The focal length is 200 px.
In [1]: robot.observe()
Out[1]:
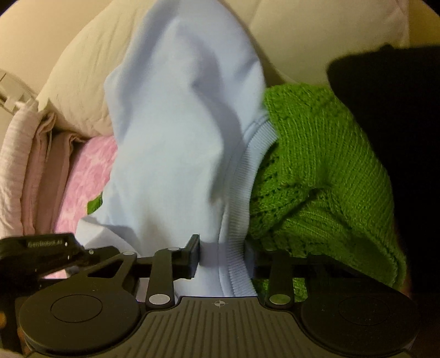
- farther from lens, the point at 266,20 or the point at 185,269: point at 266,20
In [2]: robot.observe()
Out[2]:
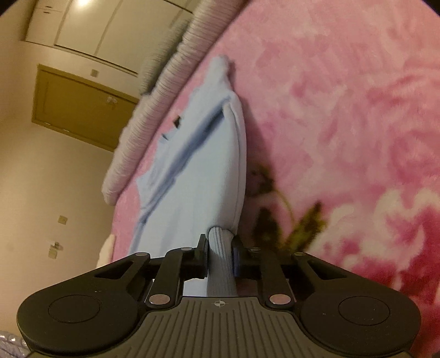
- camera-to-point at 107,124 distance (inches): 79.2
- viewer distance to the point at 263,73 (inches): 10.6
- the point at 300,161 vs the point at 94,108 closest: point at 300,161
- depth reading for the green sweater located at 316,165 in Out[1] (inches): 5.7
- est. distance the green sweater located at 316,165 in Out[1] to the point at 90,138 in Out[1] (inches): 29.0
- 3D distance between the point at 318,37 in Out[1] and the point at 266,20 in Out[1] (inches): 2.3
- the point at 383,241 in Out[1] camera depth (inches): 4.2
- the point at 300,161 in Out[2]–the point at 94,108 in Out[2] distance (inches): 90.2
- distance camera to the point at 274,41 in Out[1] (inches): 6.6
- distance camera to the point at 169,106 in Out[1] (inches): 8.4
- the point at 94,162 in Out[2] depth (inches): 83.6
